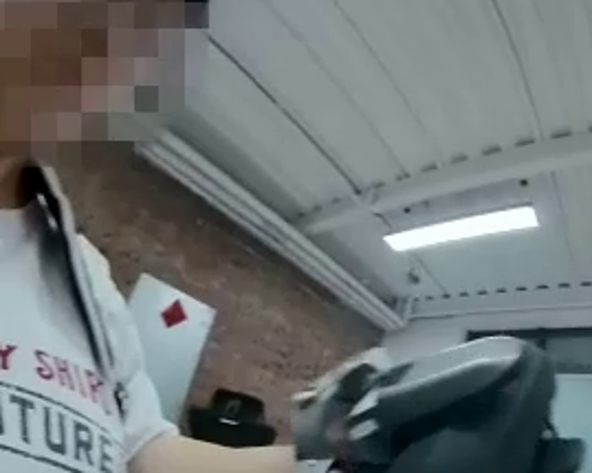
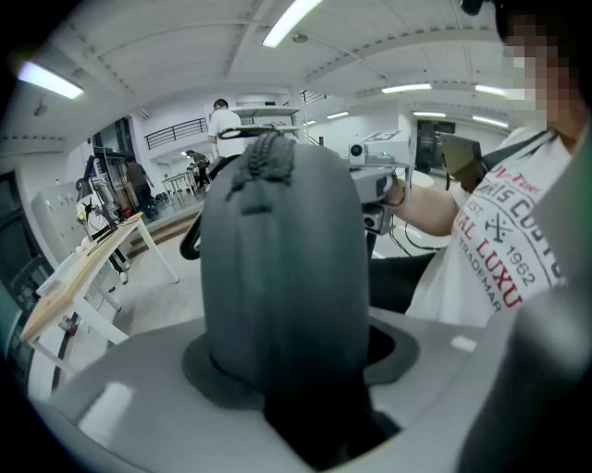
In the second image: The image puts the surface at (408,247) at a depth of 1.2m.
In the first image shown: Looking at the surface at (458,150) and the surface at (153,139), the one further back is the surface at (153,139).
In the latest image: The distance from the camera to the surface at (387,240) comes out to 1.3m.
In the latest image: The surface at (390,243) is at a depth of 1.2m.
